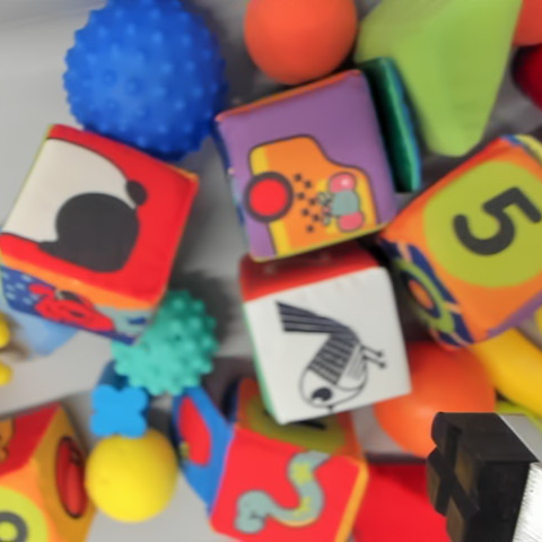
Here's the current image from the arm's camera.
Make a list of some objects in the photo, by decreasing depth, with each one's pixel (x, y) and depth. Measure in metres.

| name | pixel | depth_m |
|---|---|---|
| light blue toy | [119, 408] | 0.372 |
| yellow ball | [129, 480] | 0.368 |
| orange ball | [443, 381] | 0.340 |
| soft fabric cube | [272, 481] | 0.339 |
| teal spiky ball | [173, 355] | 0.336 |
| soft fabric cube | [324, 328] | 0.311 |
| orange ball | [293, 42] | 0.294 |
| soft fabric cube | [309, 169] | 0.285 |
| green toy block | [395, 117] | 0.282 |
| blue spiky ball | [148, 76] | 0.274 |
| green toy block | [451, 57] | 0.270 |

